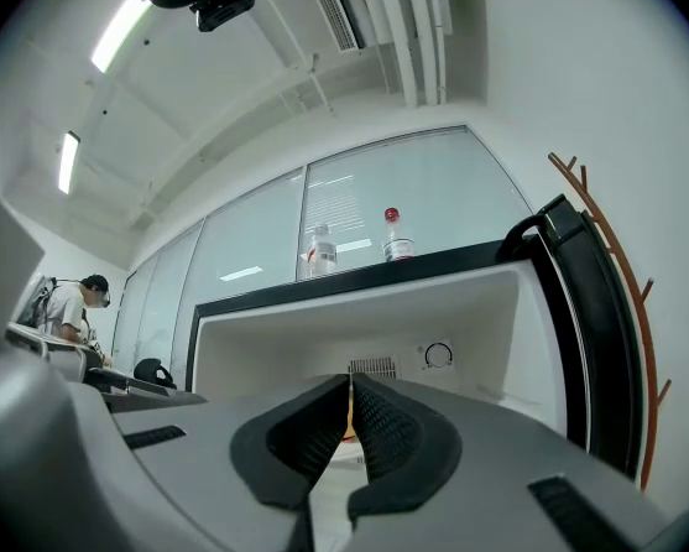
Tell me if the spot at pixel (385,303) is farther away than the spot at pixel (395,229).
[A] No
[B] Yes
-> [A] No
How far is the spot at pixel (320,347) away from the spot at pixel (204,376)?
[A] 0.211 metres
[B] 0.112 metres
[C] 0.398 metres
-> [A] 0.211 metres
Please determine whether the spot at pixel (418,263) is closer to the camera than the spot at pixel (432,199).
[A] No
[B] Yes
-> [B] Yes
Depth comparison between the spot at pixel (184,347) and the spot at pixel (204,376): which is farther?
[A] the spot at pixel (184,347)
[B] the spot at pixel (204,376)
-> [A] the spot at pixel (184,347)
